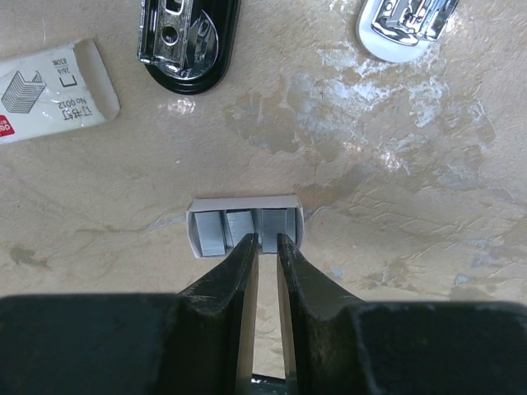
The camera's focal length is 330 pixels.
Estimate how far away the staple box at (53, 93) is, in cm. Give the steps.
True span ≈ 3.1 cm
Edges: (45, 50), (61, 132)
Span in pixels = √((61 - 45)² + (132 - 50)²) = 84 px
Depth = focal length · true span / span in pixels = 330 · 3.1 / 84 = 12.2 cm
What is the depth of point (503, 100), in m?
0.14
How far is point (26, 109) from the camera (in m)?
0.13
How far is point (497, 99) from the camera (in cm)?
14.3
